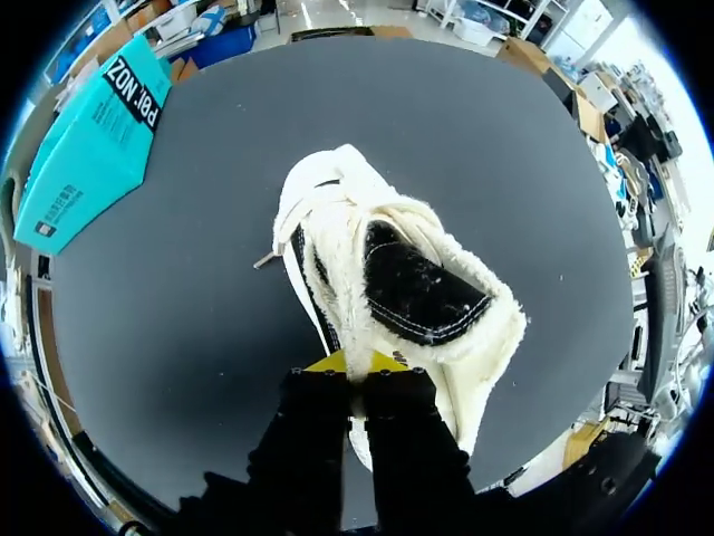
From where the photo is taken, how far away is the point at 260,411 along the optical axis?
0.541ft

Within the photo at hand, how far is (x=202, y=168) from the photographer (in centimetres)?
20.0

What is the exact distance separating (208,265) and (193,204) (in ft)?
0.225

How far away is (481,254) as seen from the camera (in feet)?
0.673

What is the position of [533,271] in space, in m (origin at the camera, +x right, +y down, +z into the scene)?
(0.192, 0.011, 0.208)

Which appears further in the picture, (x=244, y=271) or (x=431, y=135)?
(x=431, y=135)

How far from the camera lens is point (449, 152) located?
223 mm

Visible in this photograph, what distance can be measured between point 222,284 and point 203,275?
0.077ft

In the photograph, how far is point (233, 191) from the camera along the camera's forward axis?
0.197m

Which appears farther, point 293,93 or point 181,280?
point 293,93

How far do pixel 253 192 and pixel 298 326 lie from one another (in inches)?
5.04

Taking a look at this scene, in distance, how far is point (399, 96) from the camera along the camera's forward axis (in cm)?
23.5

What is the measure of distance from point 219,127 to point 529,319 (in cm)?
41.2

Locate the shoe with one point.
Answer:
(336, 223)

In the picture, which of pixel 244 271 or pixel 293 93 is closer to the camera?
pixel 244 271

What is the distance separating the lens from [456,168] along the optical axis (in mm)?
220

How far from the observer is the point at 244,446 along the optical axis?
15.5 cm

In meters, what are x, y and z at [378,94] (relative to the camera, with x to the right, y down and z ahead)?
(0.024, -0.202, 0.233)
